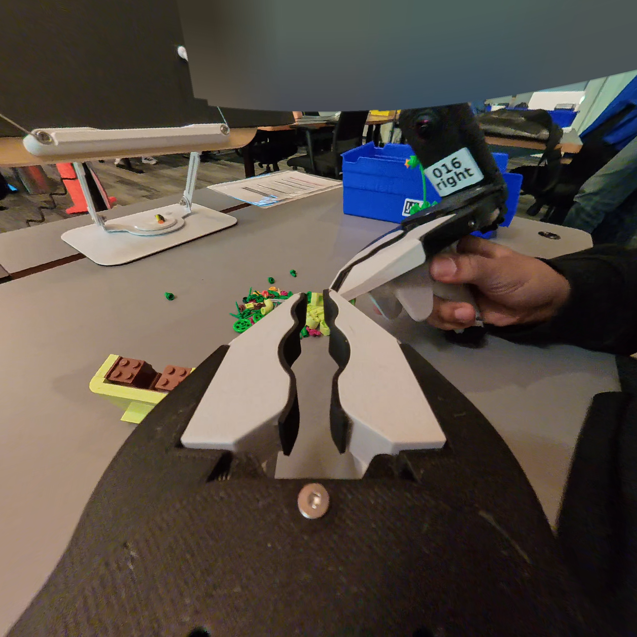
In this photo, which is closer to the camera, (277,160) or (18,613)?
(18,613)

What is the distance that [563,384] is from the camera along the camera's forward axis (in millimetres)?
227

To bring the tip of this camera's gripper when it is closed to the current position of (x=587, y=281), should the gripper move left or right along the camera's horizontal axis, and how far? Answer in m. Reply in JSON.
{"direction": "right", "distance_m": 0.233}

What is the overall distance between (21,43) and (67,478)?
1.242 feet

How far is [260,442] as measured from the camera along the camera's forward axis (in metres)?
0.07

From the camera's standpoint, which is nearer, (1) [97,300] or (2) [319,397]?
(2) [319,397]

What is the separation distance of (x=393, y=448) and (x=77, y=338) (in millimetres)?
304

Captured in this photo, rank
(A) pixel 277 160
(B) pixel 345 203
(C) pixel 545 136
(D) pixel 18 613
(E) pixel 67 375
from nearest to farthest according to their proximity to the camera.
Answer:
(D) pixel 18 613 → (E) pixel 67 375 → (B) pixel 345 203 → (C) pixel 545 136 → (A) pixel 277 160

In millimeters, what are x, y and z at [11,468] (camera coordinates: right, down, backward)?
(-187, 91, -163)

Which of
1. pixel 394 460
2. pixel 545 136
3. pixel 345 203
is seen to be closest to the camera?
pixel 394 460

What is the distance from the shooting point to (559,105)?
1.70 metres

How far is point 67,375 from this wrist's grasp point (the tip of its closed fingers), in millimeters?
221

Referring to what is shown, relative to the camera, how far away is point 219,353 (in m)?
0.09

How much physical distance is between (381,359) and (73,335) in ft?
0.98

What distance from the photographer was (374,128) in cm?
367.1

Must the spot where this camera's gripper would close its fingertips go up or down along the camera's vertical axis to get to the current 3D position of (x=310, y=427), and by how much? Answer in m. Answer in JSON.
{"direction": "down", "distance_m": 0.092}

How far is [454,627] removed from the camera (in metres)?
0.04

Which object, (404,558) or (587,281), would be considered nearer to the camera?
(404,558)

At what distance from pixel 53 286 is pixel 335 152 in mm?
2155

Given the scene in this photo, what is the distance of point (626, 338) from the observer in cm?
24.0

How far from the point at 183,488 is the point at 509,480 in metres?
0.07

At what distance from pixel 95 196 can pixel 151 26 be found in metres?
1.73

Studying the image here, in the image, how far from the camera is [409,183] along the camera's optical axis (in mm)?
448

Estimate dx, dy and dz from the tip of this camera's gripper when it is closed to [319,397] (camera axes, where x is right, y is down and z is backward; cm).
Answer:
(0.1, 7.7, -5.7)

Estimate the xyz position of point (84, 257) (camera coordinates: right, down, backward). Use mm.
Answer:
(-319, -83, -364)

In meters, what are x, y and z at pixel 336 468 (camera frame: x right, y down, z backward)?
(0.012, 0.096, -0.170)

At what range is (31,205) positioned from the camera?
8.131ft
